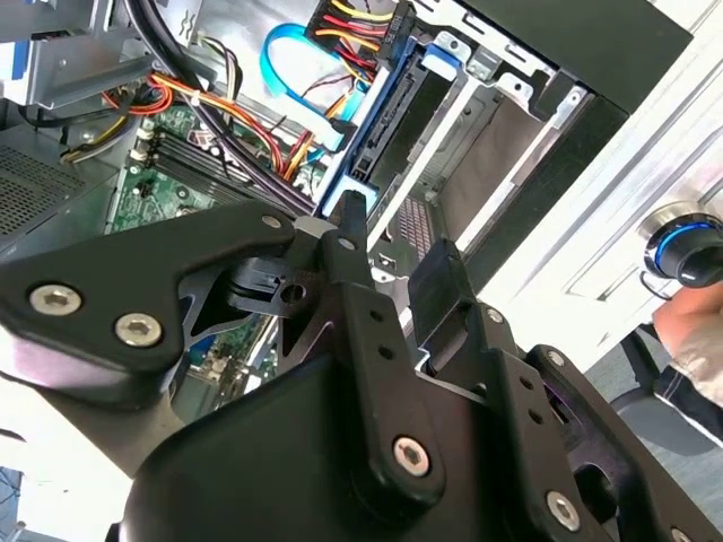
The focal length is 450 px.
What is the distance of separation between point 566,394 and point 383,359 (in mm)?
55

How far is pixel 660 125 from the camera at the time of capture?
0.36m

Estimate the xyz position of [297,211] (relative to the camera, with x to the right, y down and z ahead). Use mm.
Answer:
(-46, -41, 323)

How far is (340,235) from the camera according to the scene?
11.9 centimetres

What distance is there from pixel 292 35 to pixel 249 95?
0.494 ft

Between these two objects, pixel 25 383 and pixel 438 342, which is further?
pixel 438 342

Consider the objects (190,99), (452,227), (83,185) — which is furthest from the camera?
(83,185)

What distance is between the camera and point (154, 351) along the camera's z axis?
0.07 m

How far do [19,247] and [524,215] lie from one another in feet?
1.03

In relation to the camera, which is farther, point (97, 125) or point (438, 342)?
point (97, 125)

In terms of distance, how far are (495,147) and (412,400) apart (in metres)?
0.27

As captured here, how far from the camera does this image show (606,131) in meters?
0.20

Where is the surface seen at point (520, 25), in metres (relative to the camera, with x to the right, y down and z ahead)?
(0.064, -0.098, 0.179)

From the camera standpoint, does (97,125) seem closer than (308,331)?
No

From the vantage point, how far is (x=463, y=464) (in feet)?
0.25

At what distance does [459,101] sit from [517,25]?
42mm

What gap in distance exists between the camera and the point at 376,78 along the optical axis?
21.7 centimetres

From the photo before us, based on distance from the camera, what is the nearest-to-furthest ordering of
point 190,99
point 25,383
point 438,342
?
1. point 25,383
2. point 438,342
3. point 190,99

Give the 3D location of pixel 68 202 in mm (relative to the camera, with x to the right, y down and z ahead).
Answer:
(-222, -50, 335)

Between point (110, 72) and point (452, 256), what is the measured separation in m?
0.26

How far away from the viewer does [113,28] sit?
26.0 centimetres

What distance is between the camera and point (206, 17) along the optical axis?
33.5 centimetres

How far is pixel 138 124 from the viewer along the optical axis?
1.207 ft
